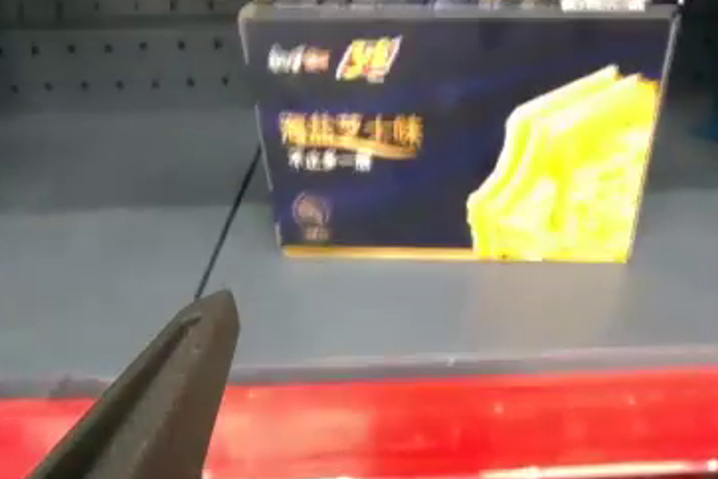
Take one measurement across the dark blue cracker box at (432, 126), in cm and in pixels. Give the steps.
Actual size ≈ 17.1 cm
Opposite edges: (259, 132), (656, 120)
Apparent size = √((656 - 259)² + (132 - 120)²) = 397 px
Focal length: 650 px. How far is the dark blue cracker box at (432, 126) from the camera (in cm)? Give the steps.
Distance from the camera = focal length × actual size / apparent size = 650 × 17.1 / 397 = 28.0 cm
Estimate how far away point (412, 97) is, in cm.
26.7
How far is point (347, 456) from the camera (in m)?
0.260
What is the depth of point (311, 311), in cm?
28.2
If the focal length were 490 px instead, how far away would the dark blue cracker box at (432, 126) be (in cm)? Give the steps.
Distance from the camera = focal length × actual size / apparent size = 490 × 17.1 / 397 = 21.1 cm
